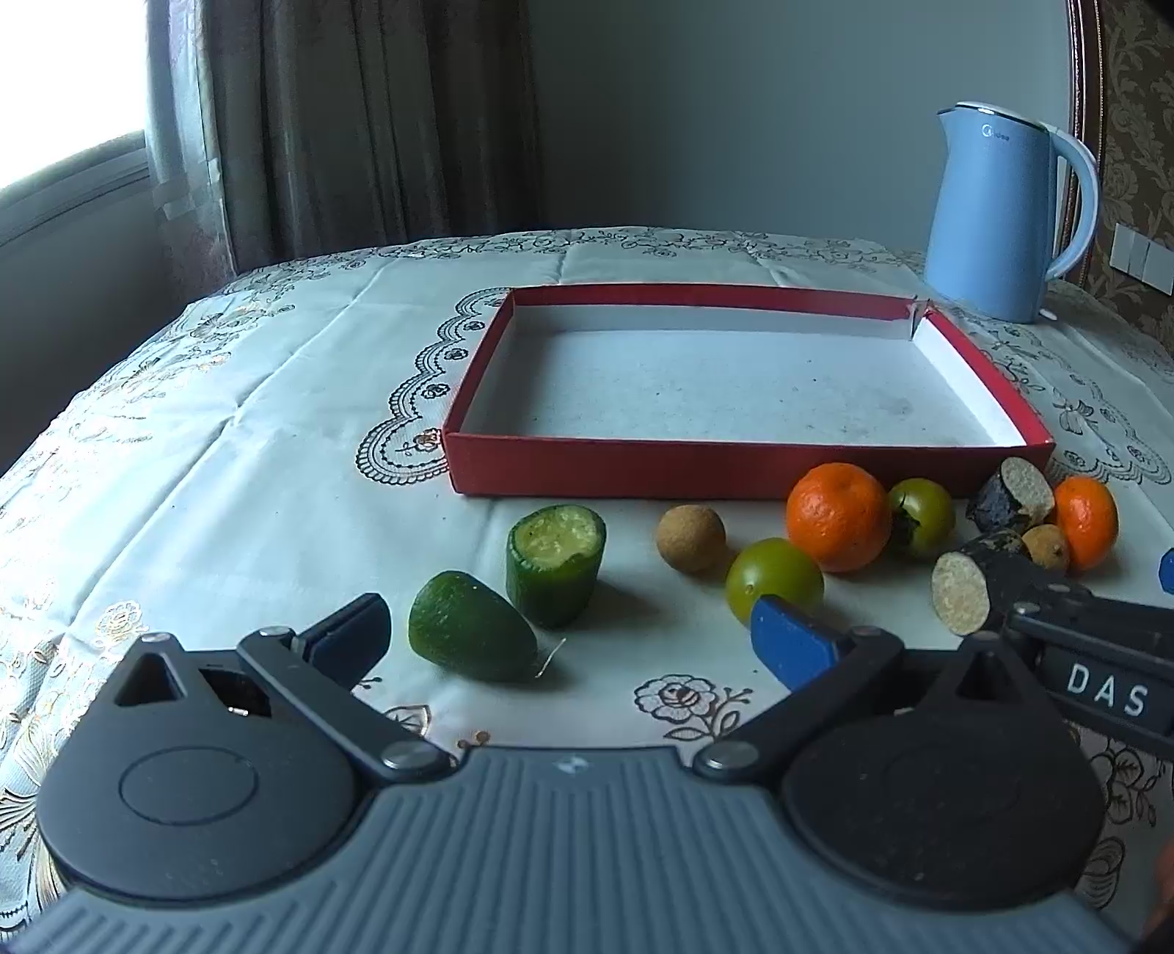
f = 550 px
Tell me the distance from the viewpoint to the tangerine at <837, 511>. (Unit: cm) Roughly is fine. 19 centimeters
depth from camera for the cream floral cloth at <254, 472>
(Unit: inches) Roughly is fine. 11 inches
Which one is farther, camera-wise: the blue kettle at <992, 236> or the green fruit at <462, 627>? The blue kettle
